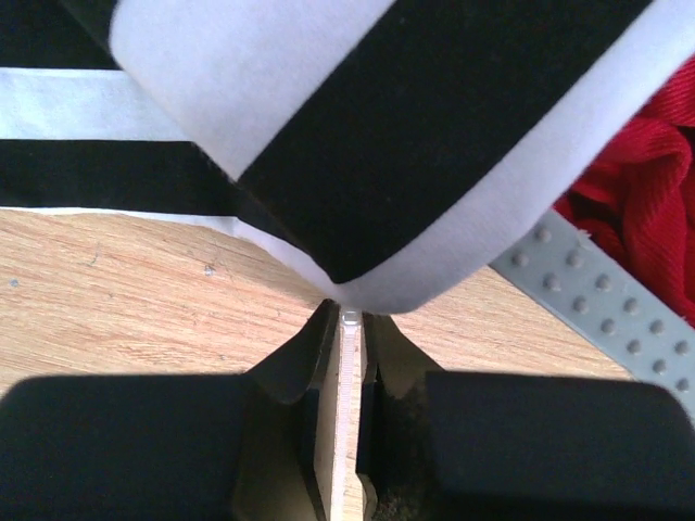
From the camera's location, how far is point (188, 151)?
11.5cm

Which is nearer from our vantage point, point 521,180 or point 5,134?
point 521,180

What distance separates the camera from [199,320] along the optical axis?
6.04 inches

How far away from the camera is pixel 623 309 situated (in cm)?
6.3

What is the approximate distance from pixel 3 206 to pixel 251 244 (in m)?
0.073

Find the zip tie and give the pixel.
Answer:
(345, 401)

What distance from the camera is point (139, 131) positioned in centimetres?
11.7

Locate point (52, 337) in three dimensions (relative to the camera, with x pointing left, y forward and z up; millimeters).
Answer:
(107, 153, -27)

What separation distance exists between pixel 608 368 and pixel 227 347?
15.2cm

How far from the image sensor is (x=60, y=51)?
0.112 metres

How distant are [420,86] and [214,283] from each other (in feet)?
0.387

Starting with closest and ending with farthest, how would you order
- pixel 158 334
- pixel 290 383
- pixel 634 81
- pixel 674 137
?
pixel 634 81, pixel 290 383, pixel 674 137, pixel 158 334

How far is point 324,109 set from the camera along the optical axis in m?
0.049

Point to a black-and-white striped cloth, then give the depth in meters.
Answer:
(413, 141), 0.049 meters

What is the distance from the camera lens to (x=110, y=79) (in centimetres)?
11.4

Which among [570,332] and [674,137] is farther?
[570,332]

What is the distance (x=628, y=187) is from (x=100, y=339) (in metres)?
0.173

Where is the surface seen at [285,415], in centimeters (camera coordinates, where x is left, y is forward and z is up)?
(0.7, 4.5, -1.6)

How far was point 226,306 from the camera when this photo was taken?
0.498ft
